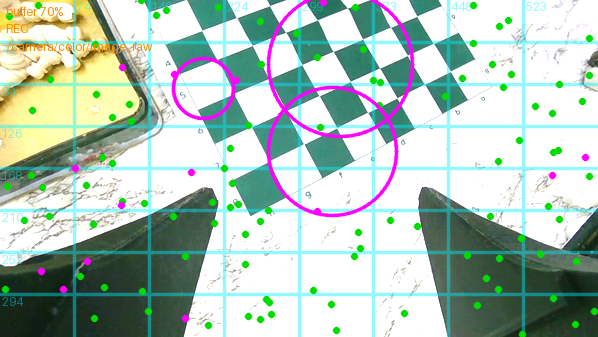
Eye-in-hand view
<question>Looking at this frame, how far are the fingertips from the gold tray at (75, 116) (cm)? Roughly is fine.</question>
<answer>27 cm</answer>
